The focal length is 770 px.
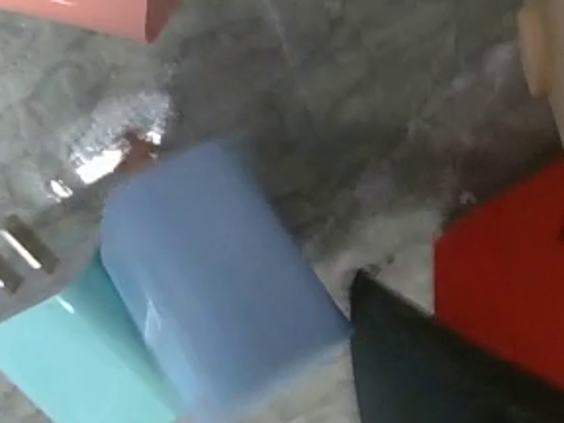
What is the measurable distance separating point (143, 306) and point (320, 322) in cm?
3.2

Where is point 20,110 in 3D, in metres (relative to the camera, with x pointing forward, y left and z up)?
(0.163, 0.057, 0.022)

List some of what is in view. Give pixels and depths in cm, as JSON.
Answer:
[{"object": "blue block", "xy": [218, 284], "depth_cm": 13.9}, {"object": "teal block", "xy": [81, 371], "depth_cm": 16.9}]

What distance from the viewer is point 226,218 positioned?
0.459 feet

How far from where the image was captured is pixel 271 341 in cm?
13.9

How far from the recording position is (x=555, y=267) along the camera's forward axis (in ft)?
0.413

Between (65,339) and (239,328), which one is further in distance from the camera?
(65,339)

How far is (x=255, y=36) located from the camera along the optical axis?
146 mm

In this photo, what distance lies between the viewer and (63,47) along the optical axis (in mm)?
153

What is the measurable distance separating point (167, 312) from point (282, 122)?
45 mm

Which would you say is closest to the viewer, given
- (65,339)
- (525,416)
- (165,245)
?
(525,416)

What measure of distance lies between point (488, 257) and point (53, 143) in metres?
0.093

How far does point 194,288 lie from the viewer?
0.454 feet

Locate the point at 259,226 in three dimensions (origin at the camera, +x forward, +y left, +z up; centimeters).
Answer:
(14.1, 0.4, -0.3)

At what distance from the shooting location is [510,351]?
0.120m

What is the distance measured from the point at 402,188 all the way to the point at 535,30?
6.0 cm

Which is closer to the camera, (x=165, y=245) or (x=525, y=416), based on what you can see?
(x=525, y=416)

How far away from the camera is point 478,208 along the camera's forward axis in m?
0.159
